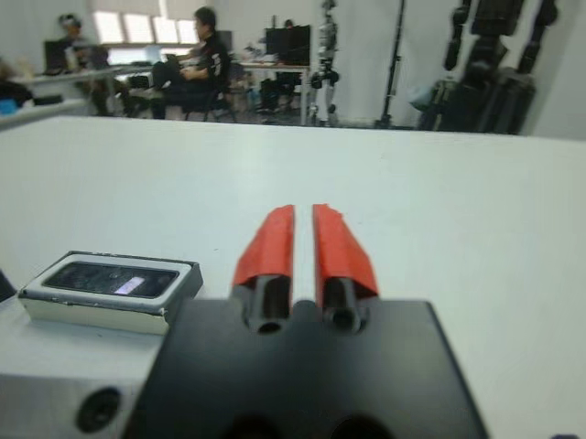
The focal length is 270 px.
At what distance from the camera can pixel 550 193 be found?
33.6 cm

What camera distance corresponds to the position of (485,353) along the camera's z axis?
156 millimetres

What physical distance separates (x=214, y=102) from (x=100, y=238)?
8.026ft

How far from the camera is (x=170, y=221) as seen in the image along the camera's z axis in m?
0.279

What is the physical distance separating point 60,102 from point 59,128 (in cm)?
44.1

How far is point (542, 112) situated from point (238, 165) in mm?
2217

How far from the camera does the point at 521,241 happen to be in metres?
0.249

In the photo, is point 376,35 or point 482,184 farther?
point 376,35

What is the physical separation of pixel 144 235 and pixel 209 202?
0.262ft

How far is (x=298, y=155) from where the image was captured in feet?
1.511

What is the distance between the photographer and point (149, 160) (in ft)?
1.431

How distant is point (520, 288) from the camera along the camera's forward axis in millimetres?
199

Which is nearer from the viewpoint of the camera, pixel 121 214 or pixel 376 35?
pixel 121 214

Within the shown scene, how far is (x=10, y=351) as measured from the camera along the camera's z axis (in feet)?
0.510

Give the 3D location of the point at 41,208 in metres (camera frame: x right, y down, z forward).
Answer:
(-0.293, -0.031, 0.302)

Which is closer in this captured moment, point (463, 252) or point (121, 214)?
point (463, 252)

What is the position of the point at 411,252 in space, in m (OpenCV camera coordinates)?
(0.094, 0.014, 0.235)

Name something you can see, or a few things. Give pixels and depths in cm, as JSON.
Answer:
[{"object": "box", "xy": [101, 310], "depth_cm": 16.2}]
